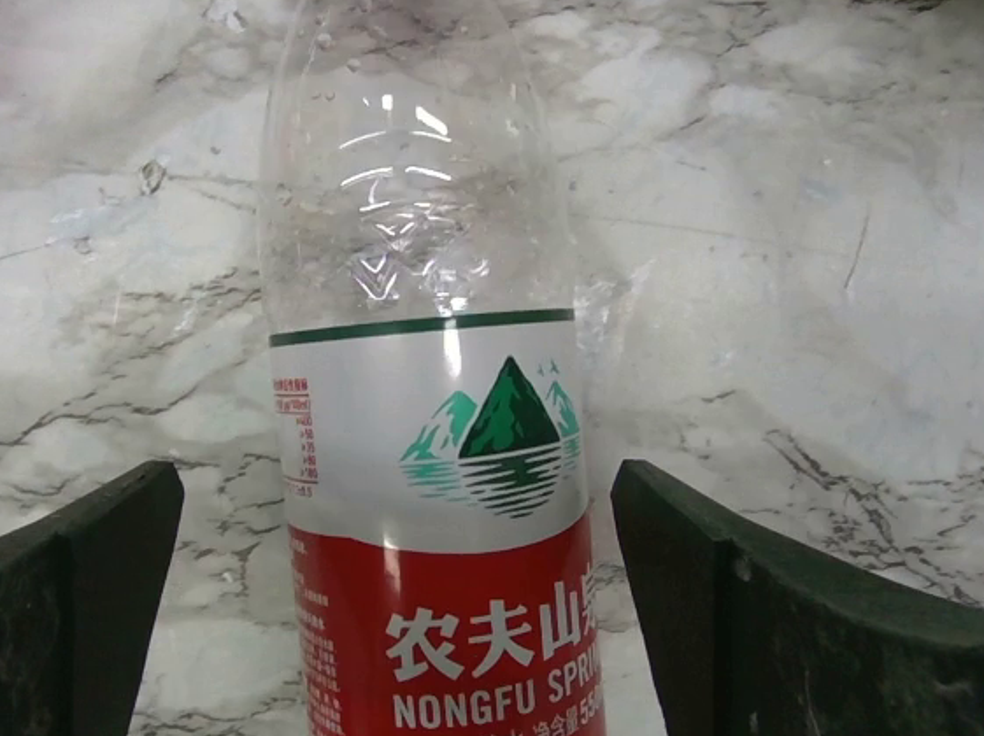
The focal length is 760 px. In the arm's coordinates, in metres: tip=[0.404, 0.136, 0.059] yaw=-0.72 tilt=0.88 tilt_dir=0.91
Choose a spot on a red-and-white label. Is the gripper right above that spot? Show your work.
Red-and-white label: at (434, 468)
Where the gripper would land: (391, 475)
Error right in the picture: about 0.009 m
Error up in the picture: about 0.004 m
Picture right, in the arm's axes = (cos(yaw), sin(yaw)) = (cos(-0.72), sin(-0.72)) = (0.752, -0.659)
Picture up, in the arm's axes = (-sin(yaw), cos(yaw)) = (0.659, 0.752)
Move = error right * picture right + error up * picture up = 0.009 * (0.752, -0.659) + 0.004 * (0.659, 0.752) = (0.009, -0.003) m
New position = tip + move = (0.404, 0.136) + (0.009, -0.003) = (0.413, 0.133) m
Distance to move = sqrt(0.009^2 + (-0.003)^2) = 0.009 m
Lined up (within 0.02 m)? 0.009 < 0.02, so yes
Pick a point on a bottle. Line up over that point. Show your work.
Bottle: at (413, 211)
Where the gripper would land: (391, 475)
Error right in the picture: about 0.001 m
Error up in the picture: about 0.061 m
Picture right, in the arm's axes = (cos(yaw), sin(yaw)) = (cos(-0.72), sin(-0.72)) = (0.752, -0.659)
Picture up, in the arm's axes = (-sin(yaw), cos(yaw)) = (0.659, 0.752)
Move = error right * picture right + error up * picture up = 0.001 * (0.752, -0.659) + 0.061 * (0.659, 0.752) = (0.041, 0.045) m
New position = tip + move = (0.404, 0.136) + (0.041, 0.045) = (0.445, 0.181) m
Distance to move = sqrt(0.041^2 + 0.045^2) = 0.061 m
Lined up to begin with (within 0.02 m)? 0.061 >= 0.02, so no
